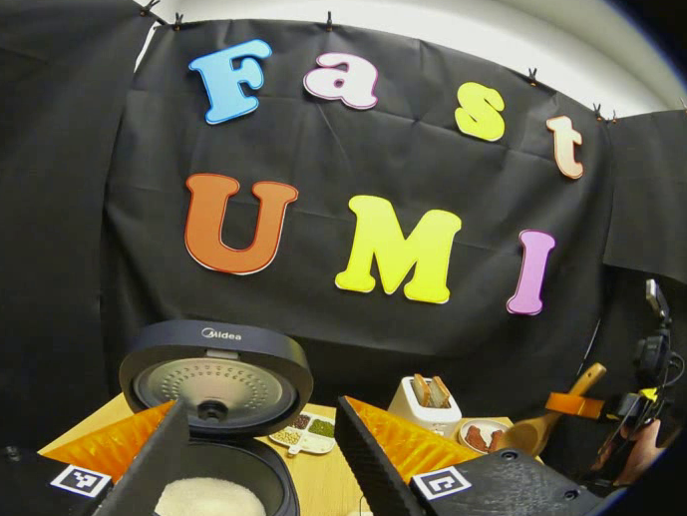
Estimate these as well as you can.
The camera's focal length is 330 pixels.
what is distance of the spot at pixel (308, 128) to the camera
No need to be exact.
The depth is 85 cm.
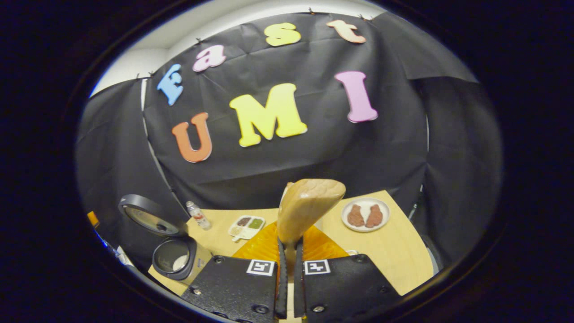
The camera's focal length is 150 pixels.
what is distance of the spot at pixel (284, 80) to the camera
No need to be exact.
The depth is 63 cm.
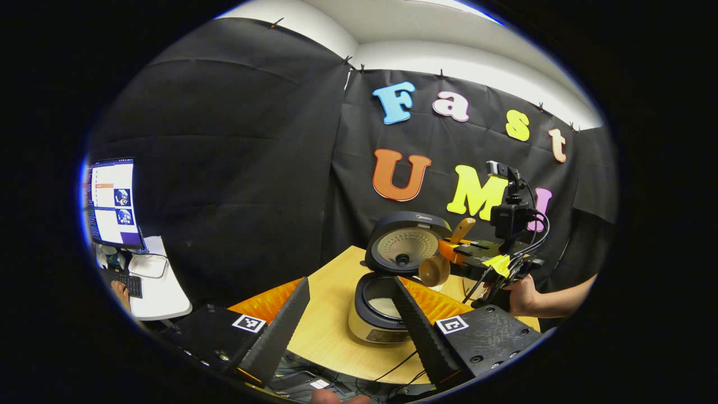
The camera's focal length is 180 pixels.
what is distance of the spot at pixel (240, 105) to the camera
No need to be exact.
The depth is 49 cm.
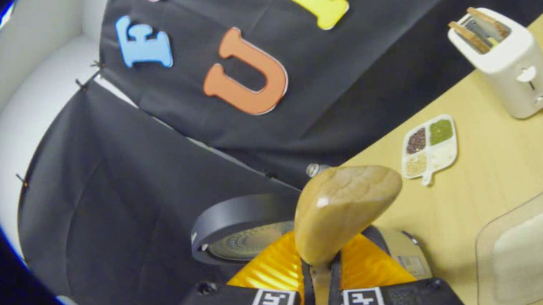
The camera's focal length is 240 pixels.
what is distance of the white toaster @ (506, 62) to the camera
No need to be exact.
The depth is 18 cm.
